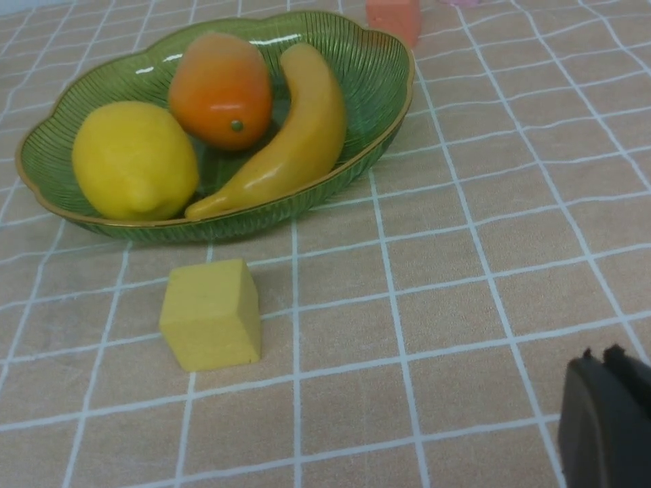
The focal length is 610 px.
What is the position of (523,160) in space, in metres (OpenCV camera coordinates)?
(0.114, -0.049, 0.351)

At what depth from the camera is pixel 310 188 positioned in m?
0.310

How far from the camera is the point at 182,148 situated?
34.5 cm

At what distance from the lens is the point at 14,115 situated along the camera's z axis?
0.519 m

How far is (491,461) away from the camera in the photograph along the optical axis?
0.225 metres

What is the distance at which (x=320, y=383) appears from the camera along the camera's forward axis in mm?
267

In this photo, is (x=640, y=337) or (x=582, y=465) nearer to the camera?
(x=582, y=465)

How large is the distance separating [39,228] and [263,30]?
0.699ft

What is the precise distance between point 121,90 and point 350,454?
13.22 inches

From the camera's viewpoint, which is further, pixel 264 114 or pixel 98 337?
pixel 264 114

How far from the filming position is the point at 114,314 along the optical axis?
0.323m

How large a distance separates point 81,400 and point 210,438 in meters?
0.070

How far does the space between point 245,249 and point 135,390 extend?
0.311 feet

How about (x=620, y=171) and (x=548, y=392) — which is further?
(x=620, y=171)

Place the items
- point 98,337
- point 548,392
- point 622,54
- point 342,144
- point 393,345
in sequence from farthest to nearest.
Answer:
1. point 622,54
2. point 342,144
3. point 98,337
4. point 393,345
5. point 548,392

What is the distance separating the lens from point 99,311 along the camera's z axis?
0.327 meters

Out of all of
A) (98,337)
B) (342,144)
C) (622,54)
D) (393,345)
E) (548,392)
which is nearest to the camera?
(548,392)

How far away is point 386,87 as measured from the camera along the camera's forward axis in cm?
40.1

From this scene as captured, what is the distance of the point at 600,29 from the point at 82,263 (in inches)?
15.26

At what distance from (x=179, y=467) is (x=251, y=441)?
0.099 feet

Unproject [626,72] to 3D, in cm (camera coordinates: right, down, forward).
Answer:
(19.8, -11.3, 39.7)

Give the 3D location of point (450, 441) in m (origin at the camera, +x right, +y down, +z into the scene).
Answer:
(0.048, 0.077, 0.234)

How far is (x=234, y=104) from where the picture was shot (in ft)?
1.208
